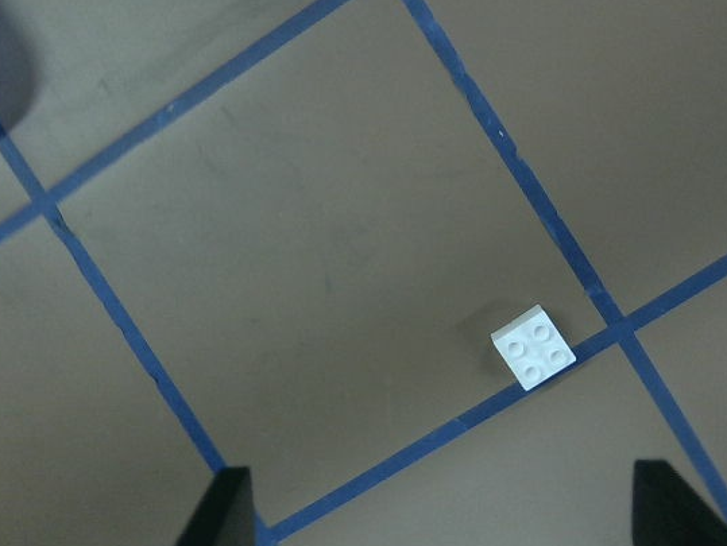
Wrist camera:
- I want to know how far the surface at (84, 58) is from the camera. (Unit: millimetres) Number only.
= 351
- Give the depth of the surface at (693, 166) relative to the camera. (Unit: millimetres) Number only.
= 310
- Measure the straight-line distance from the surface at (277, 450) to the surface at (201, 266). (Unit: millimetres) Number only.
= 109
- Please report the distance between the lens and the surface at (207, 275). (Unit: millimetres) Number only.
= 349
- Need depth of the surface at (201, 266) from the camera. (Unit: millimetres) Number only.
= 349
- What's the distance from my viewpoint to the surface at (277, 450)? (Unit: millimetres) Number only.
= 349
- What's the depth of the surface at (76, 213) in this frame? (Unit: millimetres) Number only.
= 358
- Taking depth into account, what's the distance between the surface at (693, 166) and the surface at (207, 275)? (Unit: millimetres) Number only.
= 263
